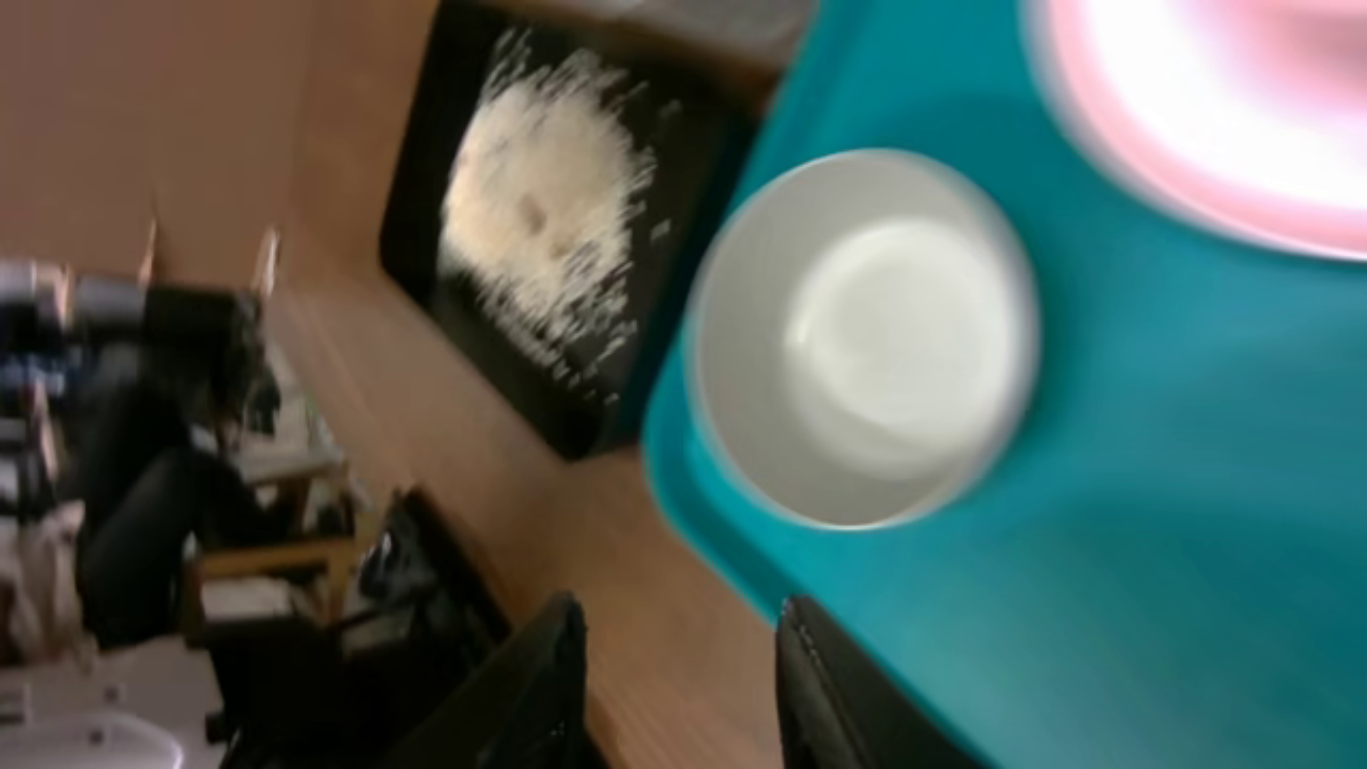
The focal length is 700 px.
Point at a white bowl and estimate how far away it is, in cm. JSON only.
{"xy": [861, 377], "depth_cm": 26.0}
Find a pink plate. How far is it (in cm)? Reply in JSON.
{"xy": [1207, 88], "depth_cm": 18.6}
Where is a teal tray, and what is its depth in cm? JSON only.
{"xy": [1113, 611], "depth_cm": 20.6}
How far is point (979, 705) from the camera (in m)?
0.232
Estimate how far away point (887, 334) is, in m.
0.254
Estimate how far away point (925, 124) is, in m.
0.250
